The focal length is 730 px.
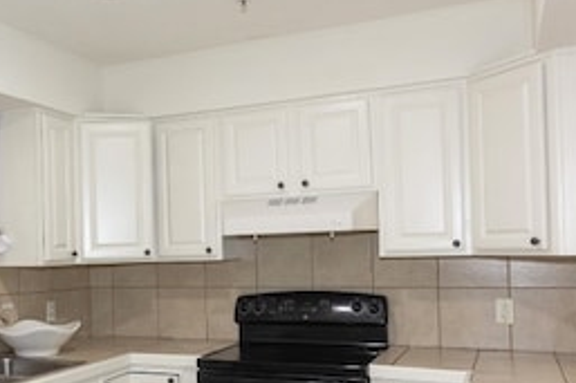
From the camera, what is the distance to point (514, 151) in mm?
2959

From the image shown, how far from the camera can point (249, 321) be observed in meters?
3.56

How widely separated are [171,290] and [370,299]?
1.04 m

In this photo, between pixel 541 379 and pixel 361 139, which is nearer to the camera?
pixel 541 379

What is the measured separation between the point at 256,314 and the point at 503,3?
1691mm

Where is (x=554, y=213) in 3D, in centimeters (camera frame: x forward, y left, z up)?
(283, -90, -9)

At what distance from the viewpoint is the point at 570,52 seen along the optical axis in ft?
9.33

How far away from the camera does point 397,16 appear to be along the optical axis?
10.8ft

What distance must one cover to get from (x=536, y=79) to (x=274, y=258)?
1.42m

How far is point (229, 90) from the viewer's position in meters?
3.51

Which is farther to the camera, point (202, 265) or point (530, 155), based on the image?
point (202, 265)

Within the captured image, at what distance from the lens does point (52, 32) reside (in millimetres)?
3095

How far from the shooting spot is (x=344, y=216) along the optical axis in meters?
3.29

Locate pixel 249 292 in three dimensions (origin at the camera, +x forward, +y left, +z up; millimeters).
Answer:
(3685, 204, -507)

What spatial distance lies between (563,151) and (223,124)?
1424 millimetres

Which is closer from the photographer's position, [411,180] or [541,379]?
[541,379]

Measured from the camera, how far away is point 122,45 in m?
3.39

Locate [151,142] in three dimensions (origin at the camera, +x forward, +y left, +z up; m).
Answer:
(3.57, 0.68, 0.24)

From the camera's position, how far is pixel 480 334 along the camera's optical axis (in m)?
3.42

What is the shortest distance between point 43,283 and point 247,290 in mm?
1035

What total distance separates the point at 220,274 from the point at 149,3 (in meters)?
1.48
